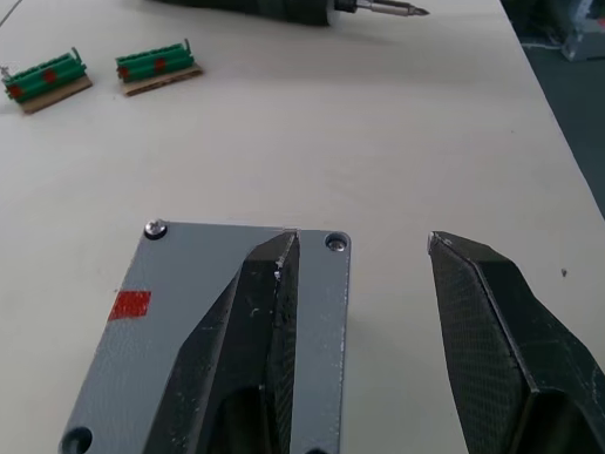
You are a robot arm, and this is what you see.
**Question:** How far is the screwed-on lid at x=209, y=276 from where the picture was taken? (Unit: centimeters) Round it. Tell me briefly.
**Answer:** The range from the camera to the screwed-on lid at x=209, y=276 is 16 cm.

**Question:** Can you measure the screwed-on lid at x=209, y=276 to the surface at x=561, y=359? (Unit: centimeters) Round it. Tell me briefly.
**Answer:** The estimated distance from the surface at x=561, y=359 to the screwed-on lid at x=209, y=276 is 12 cm.

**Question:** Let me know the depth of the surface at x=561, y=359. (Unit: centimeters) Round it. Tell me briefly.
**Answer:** From where the picture was taken, the surface at x=561, y=359 is about 6 cm away.

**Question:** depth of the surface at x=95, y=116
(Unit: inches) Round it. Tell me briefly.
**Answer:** Seen from the camera, the surface at x=95, y=116 lies at a depth of 12 in.

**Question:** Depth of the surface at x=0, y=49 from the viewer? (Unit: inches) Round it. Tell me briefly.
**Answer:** The distance between the lens and the surface at x=0, y=49 is 13 in.

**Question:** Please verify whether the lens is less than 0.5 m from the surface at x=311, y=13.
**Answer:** yes

